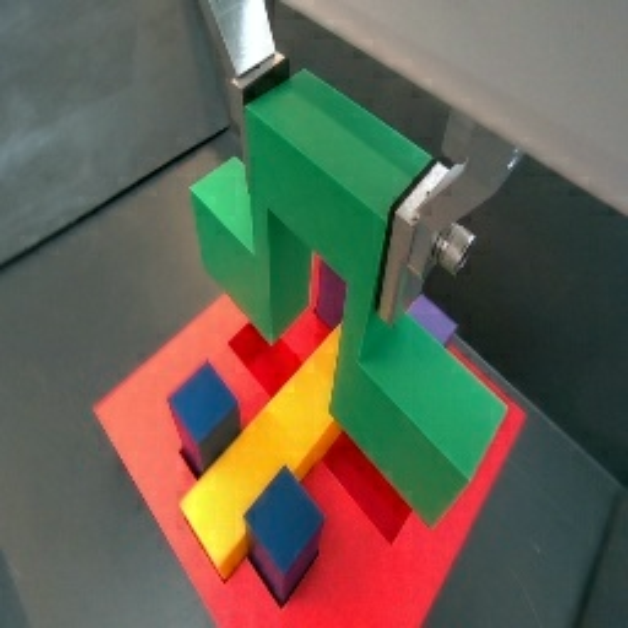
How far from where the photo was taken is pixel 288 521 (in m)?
0.19

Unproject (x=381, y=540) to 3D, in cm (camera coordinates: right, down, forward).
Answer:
(4.8, 11.0, 24.5)

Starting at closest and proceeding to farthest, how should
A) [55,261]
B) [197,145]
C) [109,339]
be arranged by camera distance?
1. [109,339]
2. [55,261]
3. [197,145]

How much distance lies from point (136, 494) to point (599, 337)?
1.246ft

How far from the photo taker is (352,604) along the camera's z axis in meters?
0.23

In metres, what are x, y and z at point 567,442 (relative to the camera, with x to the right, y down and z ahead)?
(0.236, 0.088, 0.344)

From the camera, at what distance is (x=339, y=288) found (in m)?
0.28

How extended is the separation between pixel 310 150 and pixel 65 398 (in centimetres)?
31.7

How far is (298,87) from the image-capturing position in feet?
0.46

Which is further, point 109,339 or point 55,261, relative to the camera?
point 55,261

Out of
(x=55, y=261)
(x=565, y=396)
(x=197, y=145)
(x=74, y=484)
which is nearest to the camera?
(x=74, y=484)

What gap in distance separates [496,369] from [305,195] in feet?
1.04

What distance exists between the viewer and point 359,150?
124 mm

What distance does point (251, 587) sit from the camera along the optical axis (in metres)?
0.23

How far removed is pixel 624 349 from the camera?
0.29 meters

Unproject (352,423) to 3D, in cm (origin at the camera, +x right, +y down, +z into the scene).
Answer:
(2.1, 3.8, 17.5)

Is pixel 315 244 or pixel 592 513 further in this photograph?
pixel 592 513

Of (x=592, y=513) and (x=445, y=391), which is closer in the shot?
(x=445, y=391)

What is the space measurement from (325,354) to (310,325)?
0.05 m

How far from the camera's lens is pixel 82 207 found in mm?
436

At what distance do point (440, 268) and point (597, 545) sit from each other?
0.21 meters

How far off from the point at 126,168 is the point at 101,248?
9.0 cm

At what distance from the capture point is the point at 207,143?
521 mm
